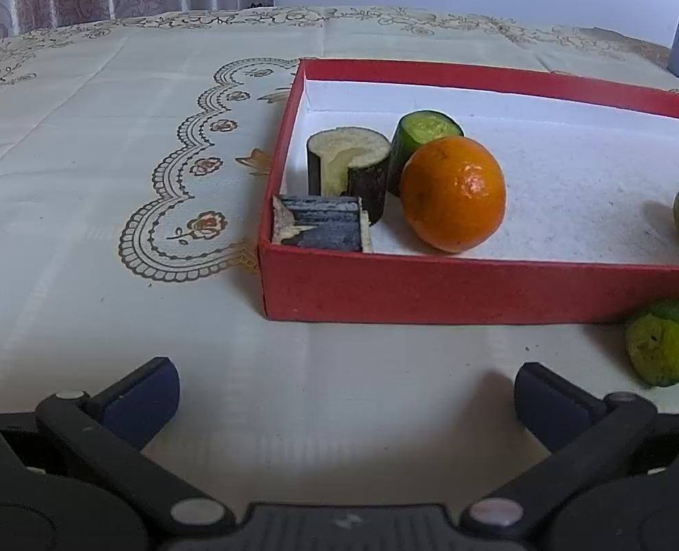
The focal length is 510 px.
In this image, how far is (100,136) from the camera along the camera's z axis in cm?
28.9

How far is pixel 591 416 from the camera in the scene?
0.312 ft

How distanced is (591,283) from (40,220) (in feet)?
0.795

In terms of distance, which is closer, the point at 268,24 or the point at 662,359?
the point at 662,359

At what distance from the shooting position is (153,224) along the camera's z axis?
0.221 m

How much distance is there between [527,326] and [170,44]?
424mm

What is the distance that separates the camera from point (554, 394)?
0.373ft

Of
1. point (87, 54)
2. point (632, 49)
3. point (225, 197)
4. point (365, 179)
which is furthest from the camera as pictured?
point (632, 49)

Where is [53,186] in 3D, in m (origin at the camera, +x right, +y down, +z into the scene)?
(-0.156, -0.046, 0.243)

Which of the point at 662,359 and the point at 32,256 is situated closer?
the point at 662,359

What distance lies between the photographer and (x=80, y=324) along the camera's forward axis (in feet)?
0.563

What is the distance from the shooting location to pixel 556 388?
11.4 cm

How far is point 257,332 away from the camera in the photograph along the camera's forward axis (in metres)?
0.175

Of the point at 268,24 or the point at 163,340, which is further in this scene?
the point at 268,24

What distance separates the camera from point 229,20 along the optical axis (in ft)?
1.680

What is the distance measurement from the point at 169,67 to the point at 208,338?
0.311m

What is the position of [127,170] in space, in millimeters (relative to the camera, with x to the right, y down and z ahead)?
(-115, -56, 256)

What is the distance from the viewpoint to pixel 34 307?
17.7 cm

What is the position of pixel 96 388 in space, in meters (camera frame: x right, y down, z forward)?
(-0.079, 0.038, 0.151)

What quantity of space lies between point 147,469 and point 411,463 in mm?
85

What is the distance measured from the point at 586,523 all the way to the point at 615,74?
0.513 metres

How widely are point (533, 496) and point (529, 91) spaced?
295 mm

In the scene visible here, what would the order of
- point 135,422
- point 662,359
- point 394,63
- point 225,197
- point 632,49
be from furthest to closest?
1. point 632,49
2. point 394,63
3. point 225,197
4. point 662,359
5. point 135,422
